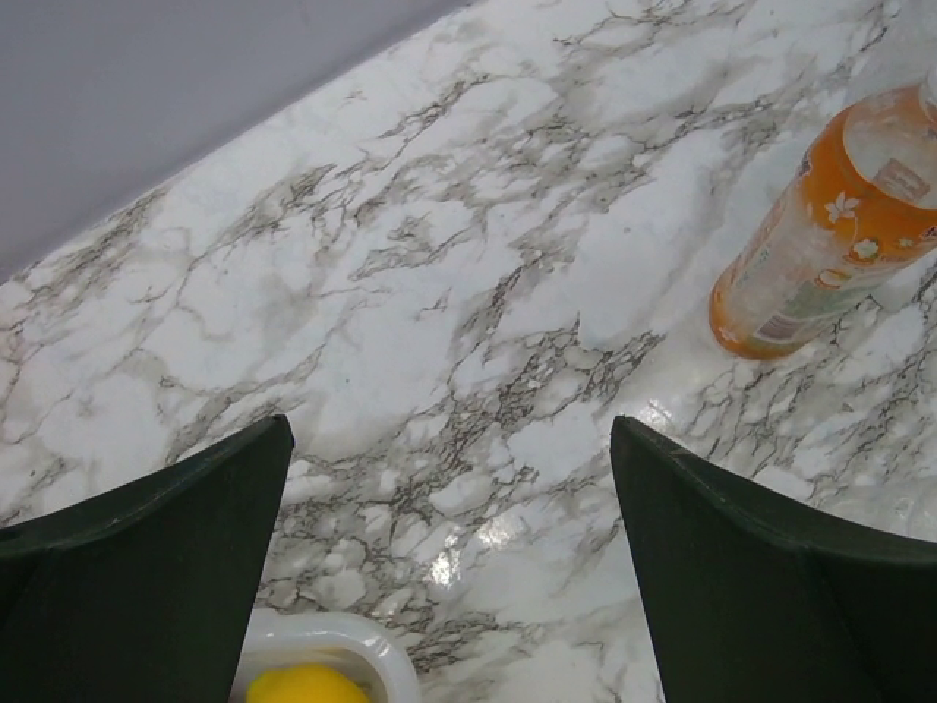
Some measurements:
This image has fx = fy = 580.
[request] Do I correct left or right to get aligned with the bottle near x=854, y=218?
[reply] right
